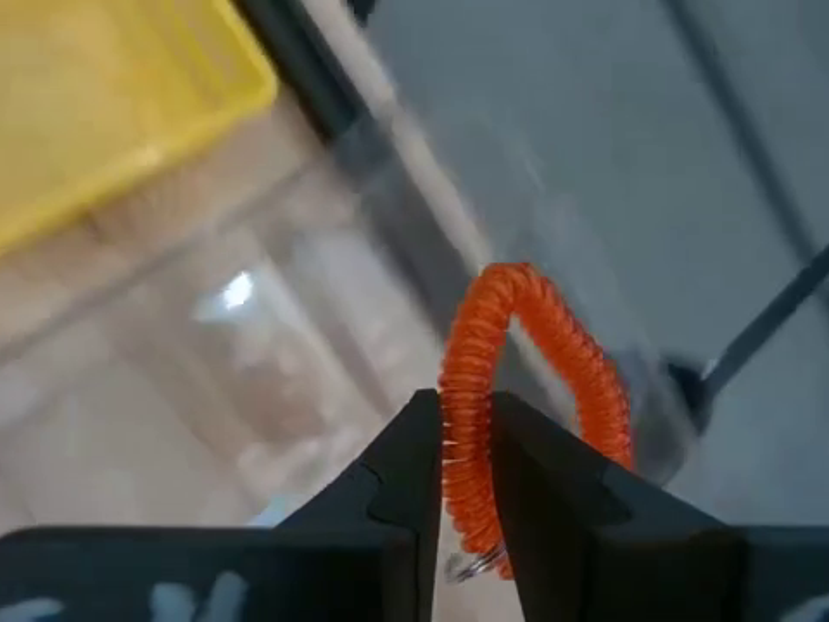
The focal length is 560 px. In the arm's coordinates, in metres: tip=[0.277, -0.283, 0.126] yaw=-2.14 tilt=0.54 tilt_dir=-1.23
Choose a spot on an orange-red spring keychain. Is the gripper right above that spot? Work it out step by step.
Orange-red spring keychain: at (510, 291)
Going straight down, the gripper lands at: (325, 375)
Gap right in the image ≈ 0.008 m
Gap up in the image ≈ 0.023 m
Image right, in the arm's axes = (cos(yaw), sin(yaw)) = (cos(-2.14), sin(-2.14)) = (-0.539, -0.842)
Image up, in the arm's axes = (-sin(yaw), cos(yaw)) = (0.842, -0.539)
Move = gap right × image right + gap up × image up = 0.008 × (-0.539, -0.842) + 0.023 × (0.842, -0.539) = (0.015, -0.019) m
New position = tip + move = (0.277, -0.283) + (0.015, -0.019) = (0.292, -0.302) m
Length of the move = √(0.015² + (-0.019)²) = 0.024 m
Lined up (within 0.02 m)? 0.024 ≥ 0.02, so no
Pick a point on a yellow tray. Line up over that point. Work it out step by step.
Yellow tray: at (35, 97)
Going straight down, the gripper lands at: (325, 375)
Gap right in the image ≈ -0.110 m
Gap up in the image ≈ 0.104 m
Image right, in the arm's axes = (cos(yaw), sin(yaw)) = (cos(-2.14), sin(-2.14)) = (-0.539, -0.842)
Image up, in the arm's axes = (-sin(yaw), cos(yaw)) = (0.842, -0.539)
Move = gap right × image right + gap up × image up = -0.110 × (-0.539, -0.842) + 0.104 × (0.842, -0.539) = (0.147, 0.037) m
New position = tip + move = (0.277, -0.283) + (0.147, 0.037) = (0.424, -0.246) m
Length of the move = √(0.147² + 0.037²) = 0.152 m
Lined up already (within 0.02 m)? 0.152 ≥ 0.02, so no
